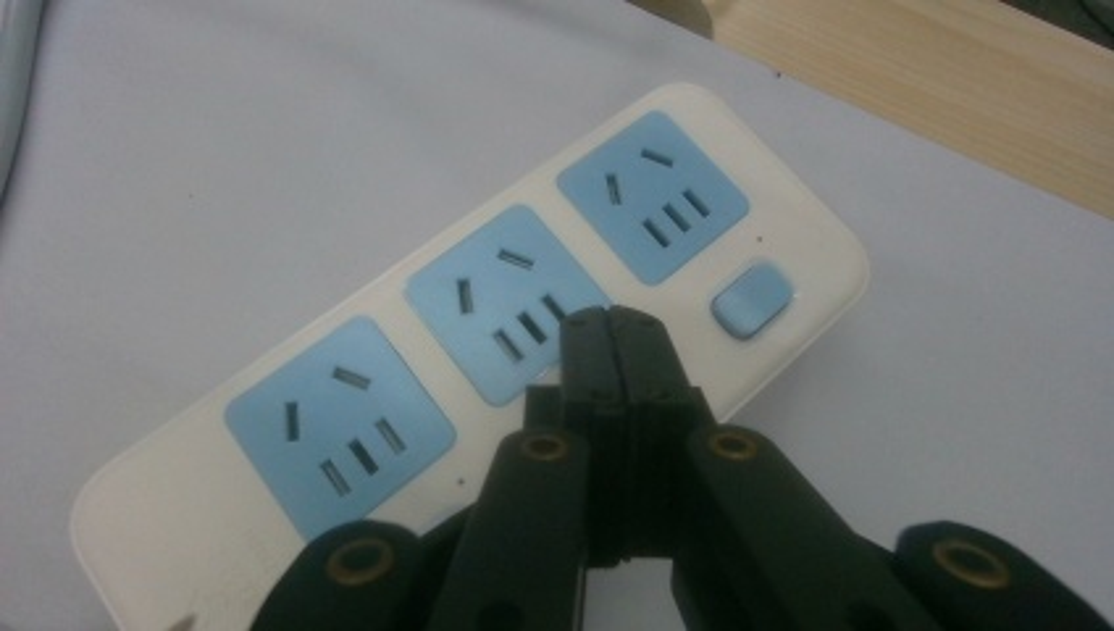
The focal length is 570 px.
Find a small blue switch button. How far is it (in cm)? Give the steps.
Location: (755, 298)
Edge pixels: (736, 282), (769, 320)
Size in the image = sqrt((769 - 736)^2 + (320 - 282)^2) = 50 px
Actual size: about 1.1 cm
Depth = focal length * actual size / size in the image = 570 * 1.1 / 50 = 12.5 cm
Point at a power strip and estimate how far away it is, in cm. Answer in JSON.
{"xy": [663, 222], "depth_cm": 13.0}
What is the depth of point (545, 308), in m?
0.122
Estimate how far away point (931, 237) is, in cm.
16.9
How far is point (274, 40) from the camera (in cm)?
17.0
